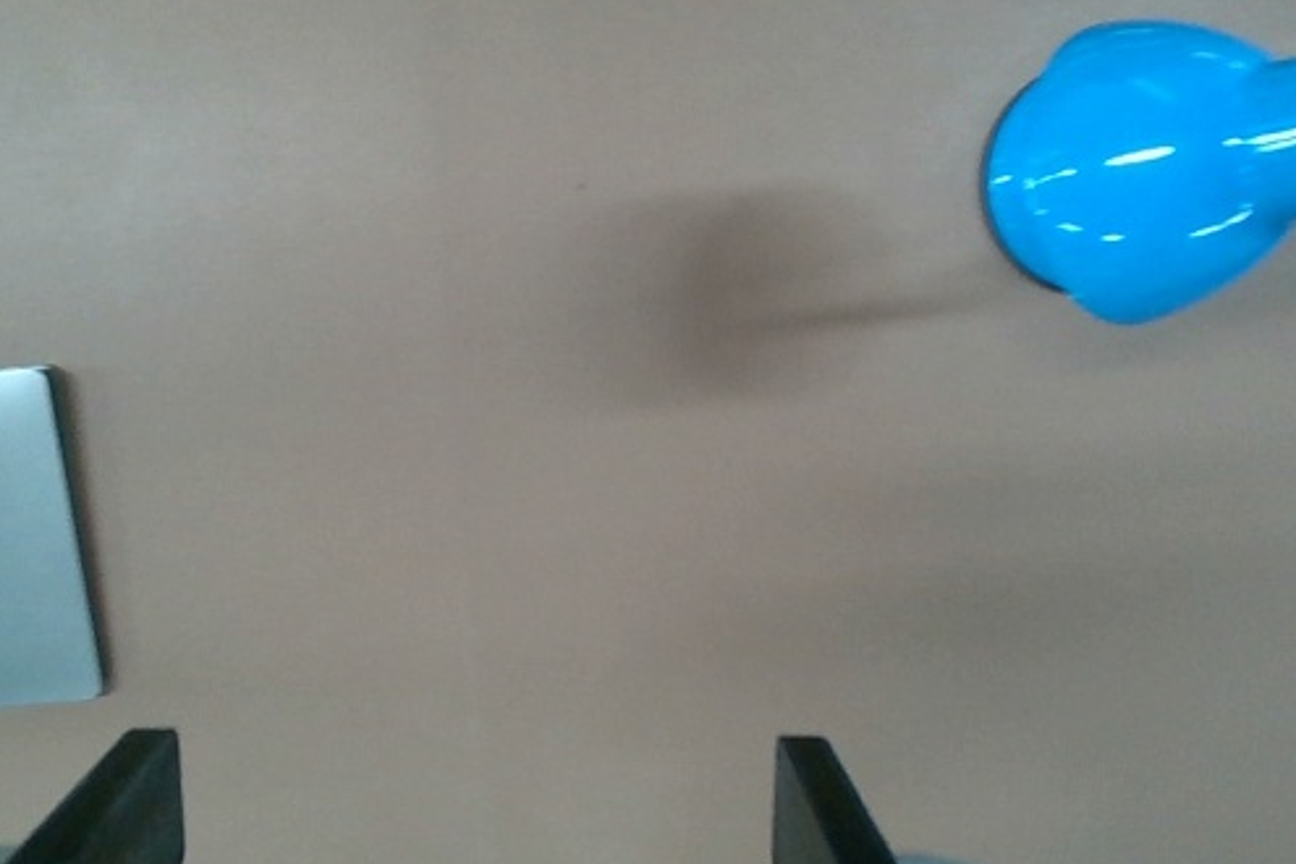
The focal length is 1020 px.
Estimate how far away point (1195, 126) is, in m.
0.359
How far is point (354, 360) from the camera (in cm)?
61.7
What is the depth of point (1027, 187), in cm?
38.6
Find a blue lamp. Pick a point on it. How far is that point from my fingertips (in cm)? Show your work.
Where the fingertips would meet: pixel (486, 758), depth ≈ 16.4 cm
Blue lamp: pixel (1150, 202), depth ≈ 37.0 cm
Ahead = object depth - fingertip depth = 37.0 - 16.4 = 20.6 cm
Right of the fingertips ≈ 23.1 cm
Down from the fingertips ≈ -12.8 cm
Distance = sqrt(ahead^2 + right^2 + down^2) = sqrt(20.6^2 + 23.1^2 + (-12.8)^2) = 33.5 cm
